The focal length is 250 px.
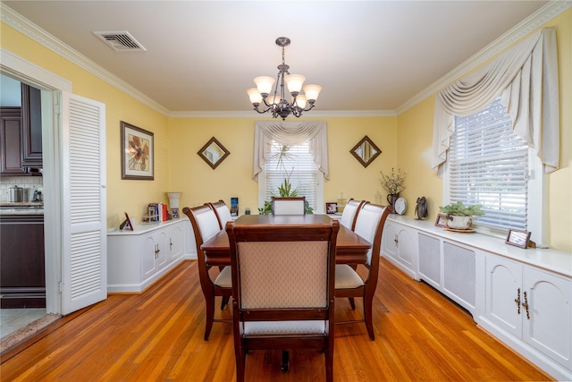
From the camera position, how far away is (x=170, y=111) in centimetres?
445

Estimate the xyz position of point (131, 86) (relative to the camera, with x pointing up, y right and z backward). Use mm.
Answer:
(1390, -2050, -3369)

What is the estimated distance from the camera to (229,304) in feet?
8.55

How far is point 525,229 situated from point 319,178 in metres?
2.86

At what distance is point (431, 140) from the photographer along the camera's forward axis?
345 cm

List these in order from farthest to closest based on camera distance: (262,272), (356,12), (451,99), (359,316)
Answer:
(451,99), (359,316), (356,12), (262,272)

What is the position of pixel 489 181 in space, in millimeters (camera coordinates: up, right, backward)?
(99, 2048, -2553)

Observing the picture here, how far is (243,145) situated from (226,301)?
110 inches

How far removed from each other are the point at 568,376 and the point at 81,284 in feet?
12.4

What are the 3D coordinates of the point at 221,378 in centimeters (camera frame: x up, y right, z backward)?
(-116, -40, -157)

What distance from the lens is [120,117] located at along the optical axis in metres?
3.27

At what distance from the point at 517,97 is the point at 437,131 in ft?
3.79

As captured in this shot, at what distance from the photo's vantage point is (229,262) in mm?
1771

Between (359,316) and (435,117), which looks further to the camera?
(435,117)

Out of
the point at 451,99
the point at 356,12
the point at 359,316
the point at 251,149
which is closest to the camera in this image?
the point at 356,12

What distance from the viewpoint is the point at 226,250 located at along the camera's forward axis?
5.64ft

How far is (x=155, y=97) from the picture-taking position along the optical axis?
3.75 m

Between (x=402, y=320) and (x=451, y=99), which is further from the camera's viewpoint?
(x=451, y=99)

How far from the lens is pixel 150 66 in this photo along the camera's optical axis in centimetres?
279

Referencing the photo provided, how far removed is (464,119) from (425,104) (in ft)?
2.71

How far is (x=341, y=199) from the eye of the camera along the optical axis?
459cm

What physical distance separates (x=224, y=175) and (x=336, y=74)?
255cm

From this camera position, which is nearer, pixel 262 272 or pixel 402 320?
pixel 262 272
